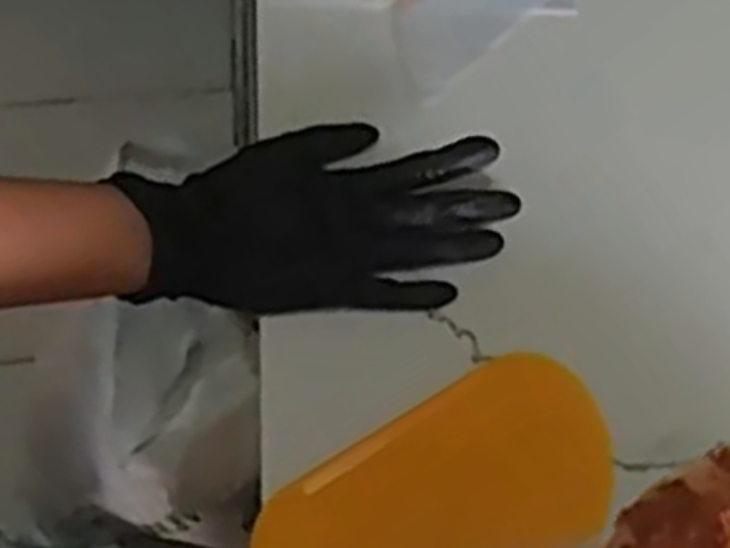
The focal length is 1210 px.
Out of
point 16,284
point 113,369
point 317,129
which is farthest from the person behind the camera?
point 113,369

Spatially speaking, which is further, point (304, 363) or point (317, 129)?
point (317, 129)

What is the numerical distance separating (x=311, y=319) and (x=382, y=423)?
0.196ft

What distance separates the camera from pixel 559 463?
1.712 feet

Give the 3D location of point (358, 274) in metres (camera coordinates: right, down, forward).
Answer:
(-0.002, 0.000, 0.567)

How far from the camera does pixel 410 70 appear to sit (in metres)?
0.64

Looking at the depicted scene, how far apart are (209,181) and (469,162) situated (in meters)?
0.12

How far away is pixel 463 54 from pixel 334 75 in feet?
0.23

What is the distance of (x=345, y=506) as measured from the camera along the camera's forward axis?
0.51m

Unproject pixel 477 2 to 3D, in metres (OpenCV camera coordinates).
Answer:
(0.062, -0.151, 0.661)

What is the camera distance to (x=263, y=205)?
57.2 centimetres

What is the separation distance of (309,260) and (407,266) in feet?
0.15

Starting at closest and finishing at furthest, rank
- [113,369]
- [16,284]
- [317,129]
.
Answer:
1. [16,284]
2. [317,129]
3. [113,369]

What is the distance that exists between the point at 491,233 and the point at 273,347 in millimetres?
115

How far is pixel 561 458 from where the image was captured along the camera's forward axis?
20.56 inches

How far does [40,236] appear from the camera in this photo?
0.51 m

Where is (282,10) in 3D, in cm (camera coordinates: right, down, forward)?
(-4.5, -14.6, 67.3)

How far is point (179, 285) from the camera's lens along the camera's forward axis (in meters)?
0.55

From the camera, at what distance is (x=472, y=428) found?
1.720 feet

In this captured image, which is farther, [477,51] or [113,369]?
[113,369]

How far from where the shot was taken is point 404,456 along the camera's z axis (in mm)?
521

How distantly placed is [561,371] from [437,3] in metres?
0.24
